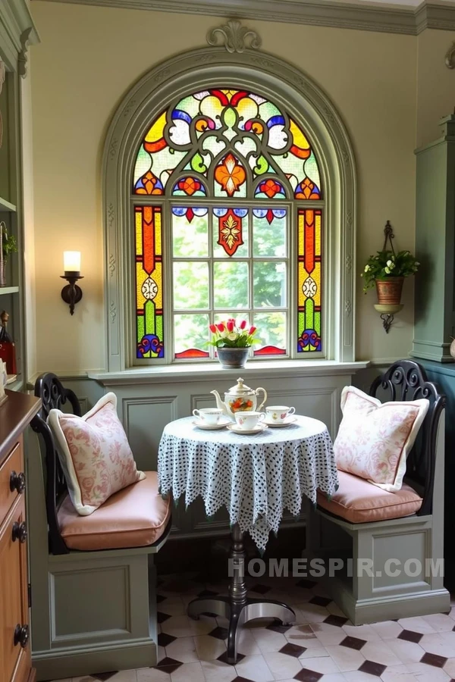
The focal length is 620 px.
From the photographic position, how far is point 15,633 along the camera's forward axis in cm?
179

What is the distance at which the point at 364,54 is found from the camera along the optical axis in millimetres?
3488

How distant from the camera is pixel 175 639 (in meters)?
2.72

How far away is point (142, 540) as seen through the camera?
8.21 ft

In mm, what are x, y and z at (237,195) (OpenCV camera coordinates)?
(58, -822, 3498)

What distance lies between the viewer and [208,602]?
285cm

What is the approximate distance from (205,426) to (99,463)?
483mm

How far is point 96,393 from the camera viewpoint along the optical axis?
324cm

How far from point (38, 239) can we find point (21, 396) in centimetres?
136

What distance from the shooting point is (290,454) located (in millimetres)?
2551

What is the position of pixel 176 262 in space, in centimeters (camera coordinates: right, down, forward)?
(-28, -44, 345)

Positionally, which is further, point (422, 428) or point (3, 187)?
point (422, 428)

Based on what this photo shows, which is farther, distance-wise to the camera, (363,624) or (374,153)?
(374,153)

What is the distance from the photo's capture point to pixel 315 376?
348 centimetres

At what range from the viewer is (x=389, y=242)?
3.59 meters

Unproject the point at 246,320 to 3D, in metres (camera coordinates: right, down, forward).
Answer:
(0.11, -0.12, 3.58)

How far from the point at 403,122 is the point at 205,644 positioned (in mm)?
2929

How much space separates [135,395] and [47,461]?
33.1 inches

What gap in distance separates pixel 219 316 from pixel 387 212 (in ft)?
3.74

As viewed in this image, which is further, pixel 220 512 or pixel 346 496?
pixel 220 512

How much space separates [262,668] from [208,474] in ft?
2.65
